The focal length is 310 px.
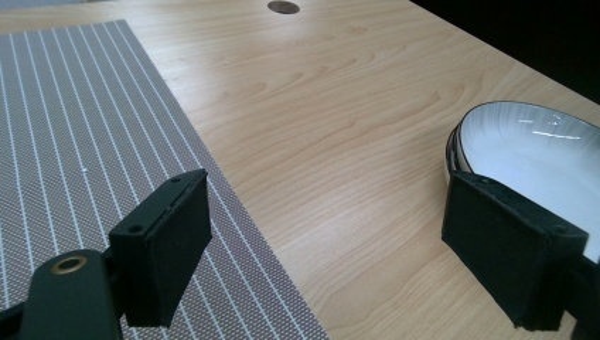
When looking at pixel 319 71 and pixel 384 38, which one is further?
pixel 384 38

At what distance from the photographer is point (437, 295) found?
0.202 m

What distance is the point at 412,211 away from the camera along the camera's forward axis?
24.5 cm

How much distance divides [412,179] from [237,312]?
17.9cm

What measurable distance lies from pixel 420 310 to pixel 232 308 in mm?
117

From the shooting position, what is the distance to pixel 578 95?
0.413m

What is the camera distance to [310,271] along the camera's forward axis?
20.1cm

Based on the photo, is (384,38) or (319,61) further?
(384,38)

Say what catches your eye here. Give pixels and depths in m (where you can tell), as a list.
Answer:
- plate (538,149): 0.278 m
- grey striped mat (70,128): 0.251 m
- dark round grommet (283,6)

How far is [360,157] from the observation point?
27.6cm

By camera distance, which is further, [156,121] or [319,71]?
[319,71]

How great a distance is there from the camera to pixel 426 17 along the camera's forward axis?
516mm

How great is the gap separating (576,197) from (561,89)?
247mm

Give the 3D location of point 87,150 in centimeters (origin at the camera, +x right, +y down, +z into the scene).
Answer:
(-16.7, -1.5, 23.9)

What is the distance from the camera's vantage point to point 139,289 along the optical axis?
0.065 m

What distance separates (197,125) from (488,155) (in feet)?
0.850

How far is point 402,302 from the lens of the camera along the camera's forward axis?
7.71 inches

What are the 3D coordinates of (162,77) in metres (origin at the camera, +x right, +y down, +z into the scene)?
(-0.141, -0.095, 0.312)
